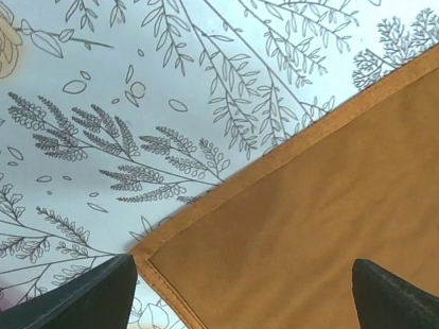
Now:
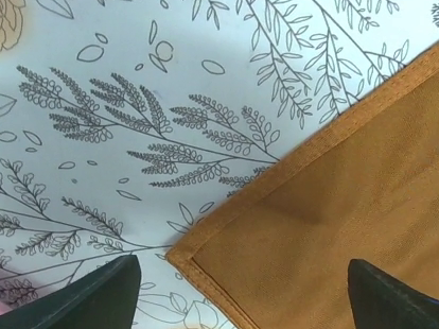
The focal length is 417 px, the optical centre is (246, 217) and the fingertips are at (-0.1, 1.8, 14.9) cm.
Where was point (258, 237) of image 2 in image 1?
[208, 246]
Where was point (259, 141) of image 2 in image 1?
[212, 168]
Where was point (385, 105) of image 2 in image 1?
[317, 139]
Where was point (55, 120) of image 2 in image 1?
[38, 140]
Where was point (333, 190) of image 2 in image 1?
[272, 206]
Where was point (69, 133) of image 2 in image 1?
[49, 151]
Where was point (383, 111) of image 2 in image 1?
[315, 144]
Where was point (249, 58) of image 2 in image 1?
[208, 101]
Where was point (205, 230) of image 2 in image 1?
[162, 235]
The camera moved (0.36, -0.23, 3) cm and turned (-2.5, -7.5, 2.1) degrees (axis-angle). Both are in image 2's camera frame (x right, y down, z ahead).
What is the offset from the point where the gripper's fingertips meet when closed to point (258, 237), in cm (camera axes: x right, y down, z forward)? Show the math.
Match in image 1: (208, 246)
Lens distortion: small
Corrected for the turn = (208, 246) rotated by (2.5, 7.5, -2.1) degrees = (263, 228)
Shift in y = 228 - 237 = -9 px, too small to triangulate
Depth ≈ 17.0 cm
Right of the camera = (x - centre x) * depth / focal length = (258 - 246) * 17.0 / 417 = 0.5 cm
Down from the camera = (y - centre y) * depth / focal length = (237 - 217) * 17.0 / 417 = 0.8 cm
From the fingertips = (right, down, depth) - fingertips = (0.5, 0.8, 17.0) - (-0.1, 1.8, 14.9) = (0.6, -1.0, 2.1) cm
Between the fingers? no
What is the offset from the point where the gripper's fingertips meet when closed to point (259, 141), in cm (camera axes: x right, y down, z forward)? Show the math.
Match in image 1: (212, 168)
Lens distortion: small
Corrected for the turn = (212, 168) rotated by (2.5, 7.5, -2.1) degrees = (265, 150)
Shift in y = 150 - 141 = 9 px, too small to triangulate
Depth ≈ 15.2 cm
Right of the camera = (x - centre x) * depth / focal length = (259 - 246) * 15.2 / 417 = 0.5 cm
Down from the camera = (y - centre y) * depth / focal length = (141 - 217) * 15.2 / 417 = -2.8 cm
From the fingertips = (right, down, depth) - fingertips = (0.5, -2.8, 15.2) - (-0.1, 1.8, 14.9) = (0.6, -4.6, 0.3) cm
Between the fingers? no
